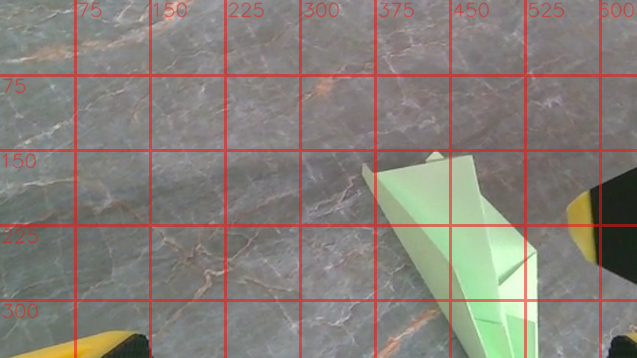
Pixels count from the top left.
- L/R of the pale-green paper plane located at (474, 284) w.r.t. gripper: right
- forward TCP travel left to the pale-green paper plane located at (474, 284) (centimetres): 17.0
